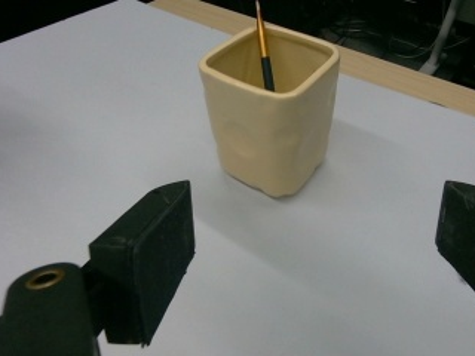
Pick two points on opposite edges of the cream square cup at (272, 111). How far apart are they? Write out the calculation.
Physical size ≈ 9.8 cm
Edges: (206, 103), (331, 118)
Size in pixels = sqrt((331 - 206)^2 + (118 - 103)^2) = 126 px
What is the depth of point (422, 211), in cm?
27.6
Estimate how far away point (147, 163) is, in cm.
30.9
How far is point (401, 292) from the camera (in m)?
0.230
